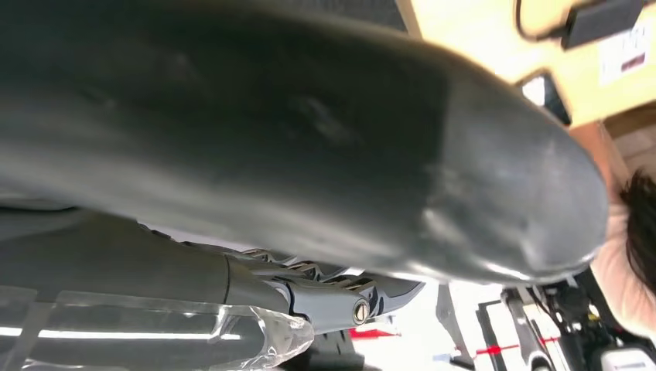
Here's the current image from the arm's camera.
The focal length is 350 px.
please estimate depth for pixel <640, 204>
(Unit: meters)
About 0.65 meters.
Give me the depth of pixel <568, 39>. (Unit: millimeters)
Somewhere near 386 millimeters.
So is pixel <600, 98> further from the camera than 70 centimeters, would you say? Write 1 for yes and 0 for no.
0
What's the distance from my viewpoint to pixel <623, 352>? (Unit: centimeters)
It's 142 centimeters away.
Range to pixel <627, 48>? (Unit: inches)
It's about 17 inches away.
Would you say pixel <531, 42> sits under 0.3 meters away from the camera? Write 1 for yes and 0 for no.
0
